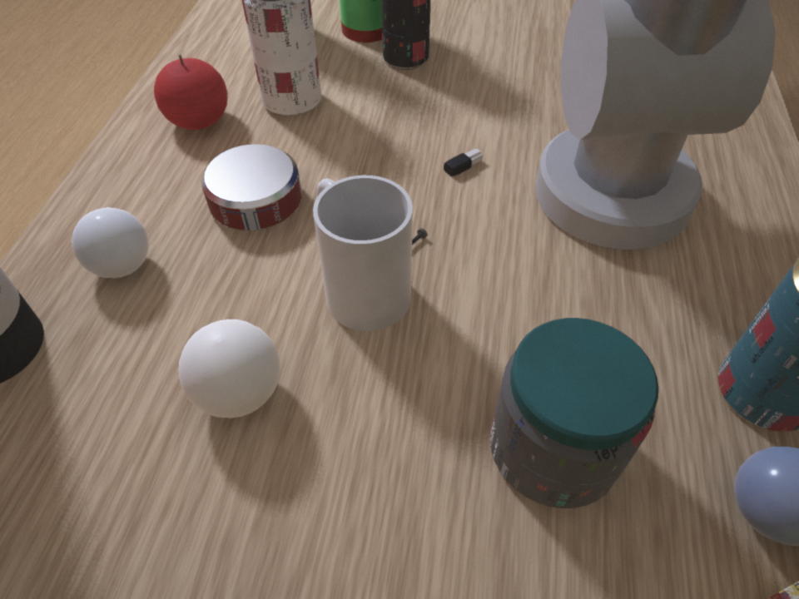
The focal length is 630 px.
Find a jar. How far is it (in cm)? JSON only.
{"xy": [572, 411], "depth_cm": 34.0}
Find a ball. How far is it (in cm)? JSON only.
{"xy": [229, 368], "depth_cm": 39.9}
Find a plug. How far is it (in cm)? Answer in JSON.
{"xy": [462, 162], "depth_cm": 59.9}
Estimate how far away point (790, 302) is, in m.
0.37
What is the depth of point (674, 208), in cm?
52.5
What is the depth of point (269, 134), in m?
0.65
